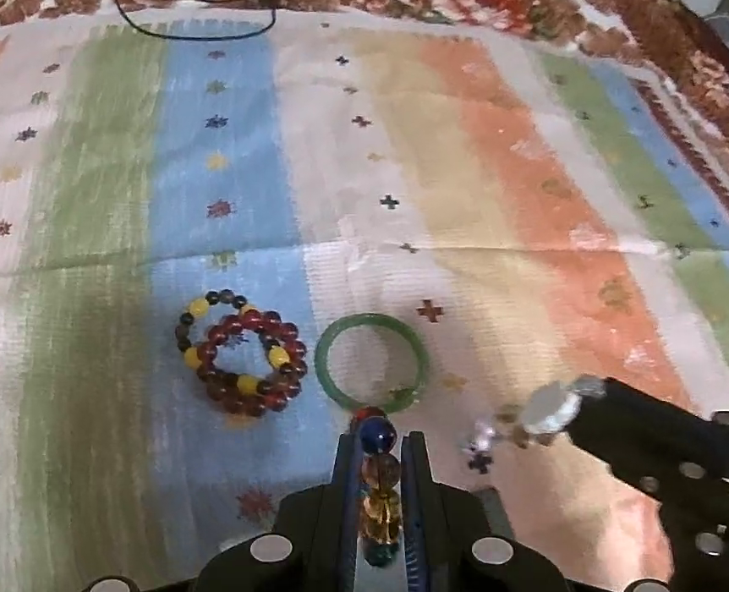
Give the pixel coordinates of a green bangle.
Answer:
(371, 366)

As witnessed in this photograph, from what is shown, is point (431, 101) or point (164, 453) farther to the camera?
point (431, 101)

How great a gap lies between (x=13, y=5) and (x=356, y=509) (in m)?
0.79

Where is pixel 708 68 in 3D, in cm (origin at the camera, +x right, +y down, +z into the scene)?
(71.8, -49.3, 84.7)

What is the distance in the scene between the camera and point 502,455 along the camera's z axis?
0.32m

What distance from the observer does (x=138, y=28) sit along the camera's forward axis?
53.3 cm

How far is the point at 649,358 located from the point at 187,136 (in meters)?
0.45

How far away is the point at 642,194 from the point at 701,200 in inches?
5.31

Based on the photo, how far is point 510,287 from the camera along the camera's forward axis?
40.4 centimetres

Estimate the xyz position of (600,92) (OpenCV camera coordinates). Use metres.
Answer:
(0.353, -0.313, 0.688)

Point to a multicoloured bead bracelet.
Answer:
[381, 486]

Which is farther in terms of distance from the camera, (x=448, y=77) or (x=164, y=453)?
(x=448, y=77)

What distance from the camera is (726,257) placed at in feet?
1.74

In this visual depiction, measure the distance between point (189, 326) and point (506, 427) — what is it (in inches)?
8.68

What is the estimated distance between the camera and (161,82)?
1.558 ft

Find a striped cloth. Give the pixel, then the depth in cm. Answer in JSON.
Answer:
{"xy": [33, 275], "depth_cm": 32.0}

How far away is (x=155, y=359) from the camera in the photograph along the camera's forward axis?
0.31 m

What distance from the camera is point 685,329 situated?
43.2cm

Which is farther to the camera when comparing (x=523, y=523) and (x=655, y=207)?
(x=655, y=207)

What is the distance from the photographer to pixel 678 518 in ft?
0.34
